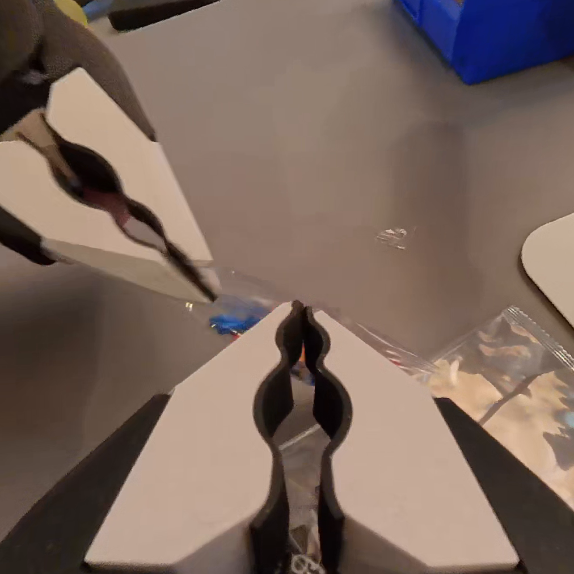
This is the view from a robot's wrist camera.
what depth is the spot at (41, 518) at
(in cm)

approx. 6.6cm

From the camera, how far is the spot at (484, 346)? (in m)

approx. 0.236m

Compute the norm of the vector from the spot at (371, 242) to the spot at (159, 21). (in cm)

approx. 45.8cm

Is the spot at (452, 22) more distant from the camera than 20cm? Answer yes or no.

yes

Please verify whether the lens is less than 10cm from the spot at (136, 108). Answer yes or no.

no

